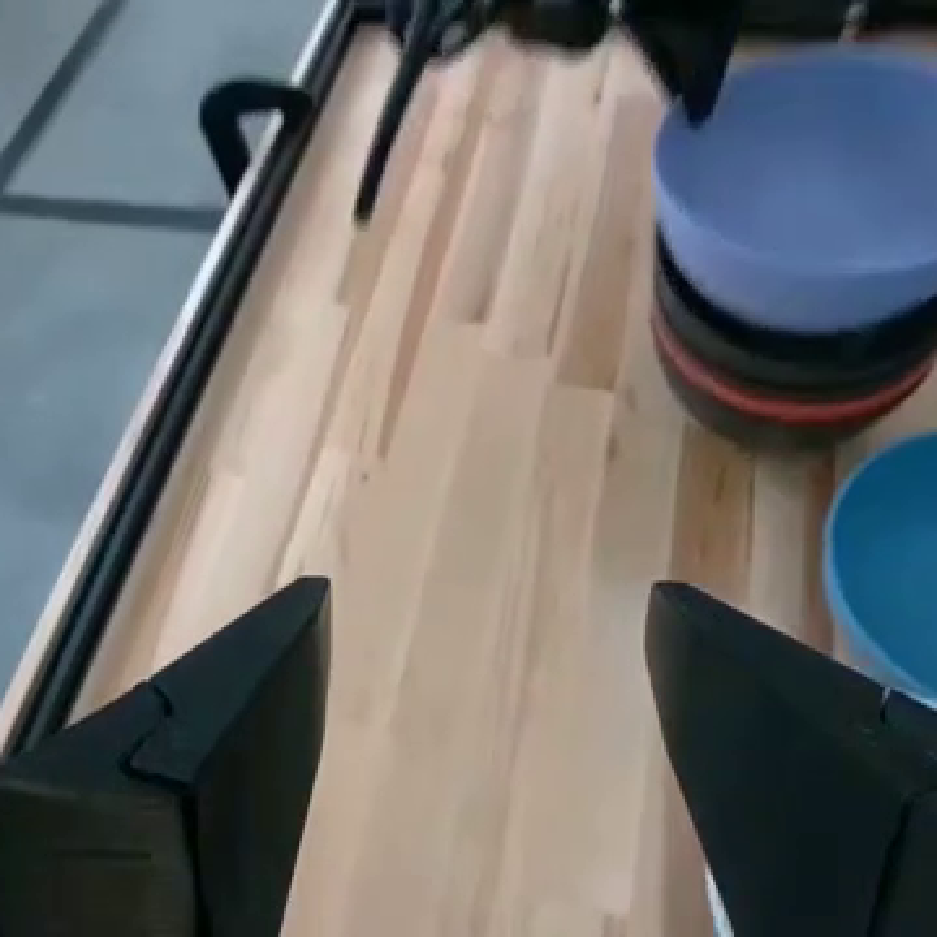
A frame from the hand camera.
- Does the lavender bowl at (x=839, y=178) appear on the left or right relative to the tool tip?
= right
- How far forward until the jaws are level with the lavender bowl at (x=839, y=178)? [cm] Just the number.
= 32.5
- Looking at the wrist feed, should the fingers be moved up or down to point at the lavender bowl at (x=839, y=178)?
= up
